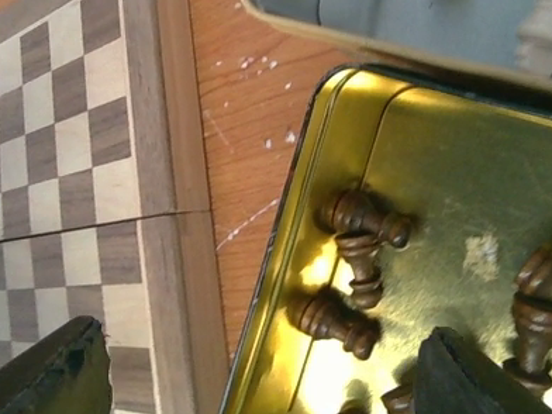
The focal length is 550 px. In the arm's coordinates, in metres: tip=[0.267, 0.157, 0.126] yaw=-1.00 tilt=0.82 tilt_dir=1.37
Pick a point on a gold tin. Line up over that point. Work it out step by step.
Gold tin: at (518, 178)
Going straight down, the gripper lands at: (479, 266)
Gap right in the picture ≈ 0.013 m
Gap up in the picture ≈ 0.030 m
Picture right, in the arm's axes = (cos(yaw), sin(yaw)) = (cos(-1.00), sin(-1.00)) = (0.540, -0.841)
Picture up, in the arm's axes = (-sin(yaw), cos(yaw)) = (0.841, 0.540)
Move = gap right × picture right + gap up × picture up = 0.013 × (0.540, -0.841) + 0.030 × (0.841, 0.540) = (0.032, 0.005) m
Goal = tip + move = (0.267, 0.157) + (0.032, 0.005) = (0.299, 0.162) m
Length of the move = √(0.032² + 0.005²) = 0.032 m
Lined up to begin with (within 0.02 m)? 0.032 ≥ 0.02, so no
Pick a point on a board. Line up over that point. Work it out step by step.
Board: at (61, 203)
Going straight down, the gripper lands at: (479, 266)
Gap right in the picture ≈ -0.208 m
Gap up in the picture ≈ 0.020 m
Picture right, in the arm's axes = (cos(yaw), sin(yaw)) = (cos(-1.00), sin(-1.00)) = (0.540, -0.841)
Picture up, in the arm's axes = (-sin(yaw), cos(yaw)) = (0.841, 0.540)
Move = gap right × picture right + gap up × picture up = -0.208 × (0.540, -0.841) + 0.020 × (0.841, 0.540) = (-0.096, 0.186) m
Goal = tip + move = (0.267, 0.157) + (-0.096, 0.186) = (0.171, 0.343) m
Length of the move = √((-0.096)² + 0.186²) = 0.209 m
Lined up to begin with (within 0.02 m)? 0.209 ≥ 0.02, so no
